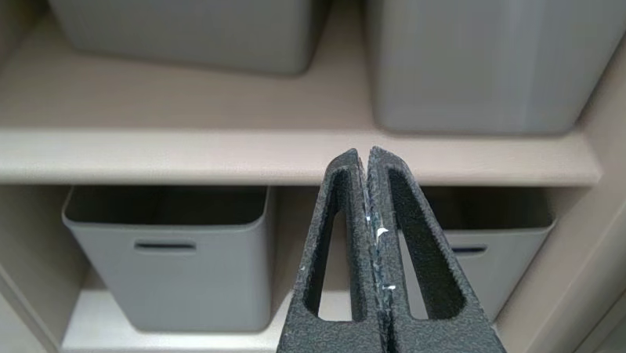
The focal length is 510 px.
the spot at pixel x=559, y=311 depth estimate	26.8 inches
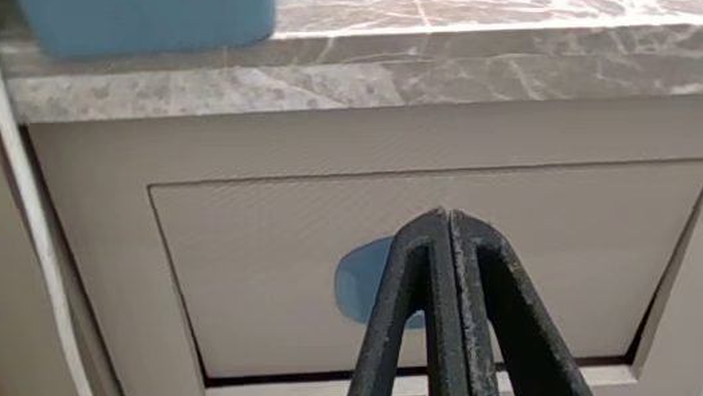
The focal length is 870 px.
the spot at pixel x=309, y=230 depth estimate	19.5 inches
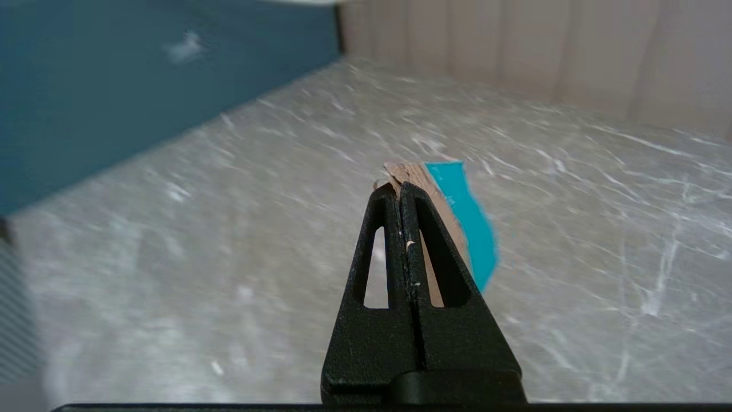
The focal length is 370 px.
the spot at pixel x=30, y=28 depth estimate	13.5 inches
